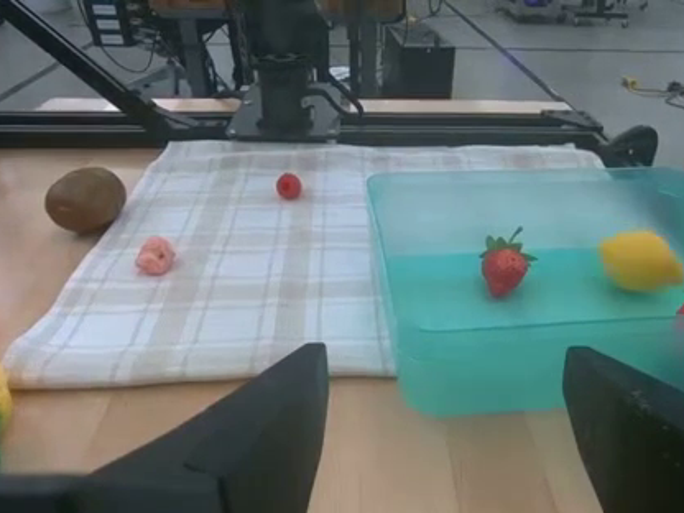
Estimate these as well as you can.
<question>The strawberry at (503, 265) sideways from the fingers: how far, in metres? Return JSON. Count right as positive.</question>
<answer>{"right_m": 0.069}</answer>
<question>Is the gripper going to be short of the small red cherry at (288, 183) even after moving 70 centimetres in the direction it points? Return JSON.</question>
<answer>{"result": false}</answer>
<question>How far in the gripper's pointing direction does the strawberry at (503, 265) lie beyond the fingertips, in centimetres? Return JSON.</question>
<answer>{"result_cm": 26.4}</answer>
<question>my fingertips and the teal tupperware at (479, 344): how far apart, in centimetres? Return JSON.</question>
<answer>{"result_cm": 15.3}</answer>
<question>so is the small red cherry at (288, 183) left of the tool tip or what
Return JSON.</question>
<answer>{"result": true}</answer>
